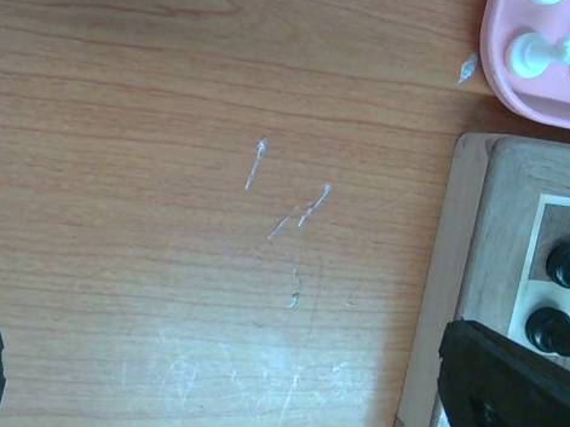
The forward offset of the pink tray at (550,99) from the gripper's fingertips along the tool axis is 12.1 cm.
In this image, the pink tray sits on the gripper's right.
